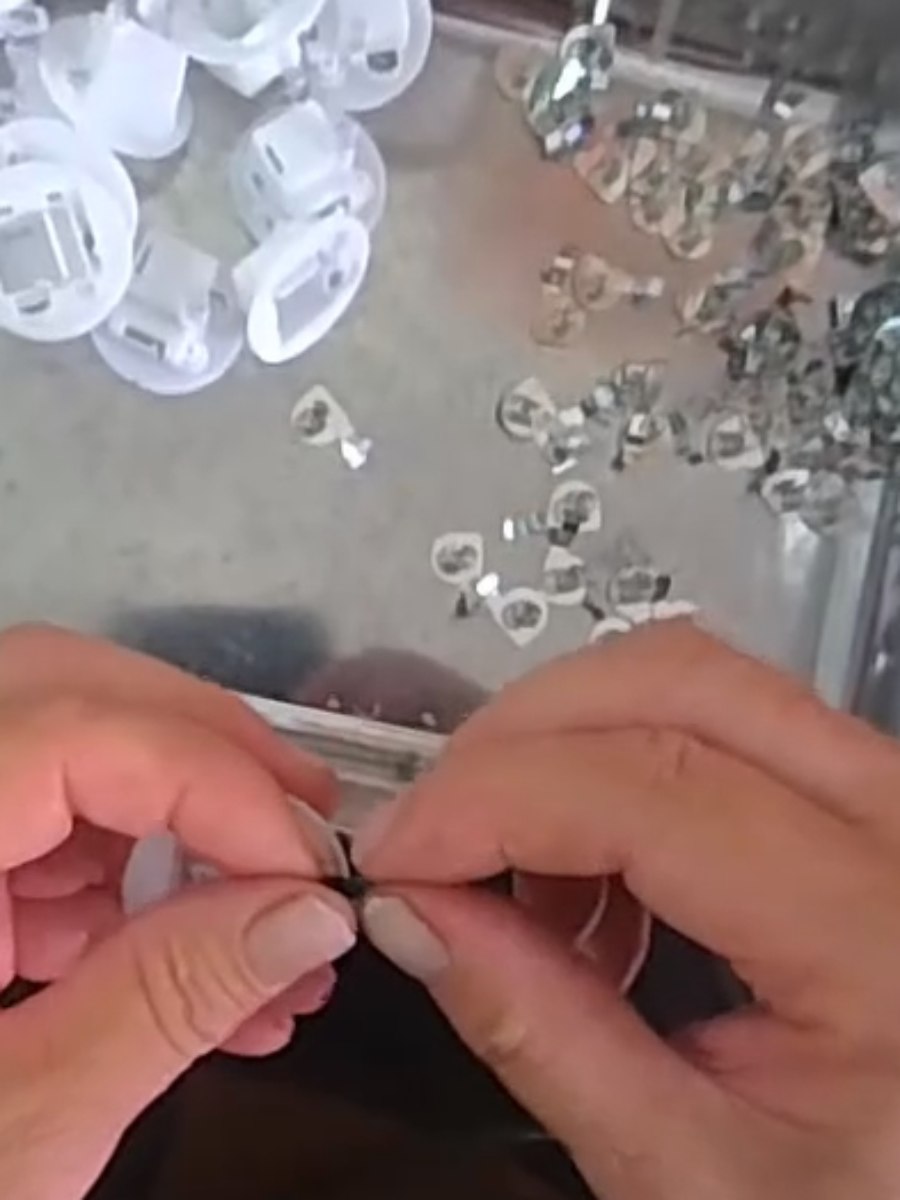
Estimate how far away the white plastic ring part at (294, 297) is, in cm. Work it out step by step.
Opposite edges: (247, 348), (368, 228)
Real span ~ 3.5 cm
Span in the image = sqrt((368 - 247)**2 + (348 - 228)**2) = 170 px
Focal length ~ 1360 px
Depth = focal length * real span / span in the image = 1360 * 3.5 / 170 = 28.0 cm
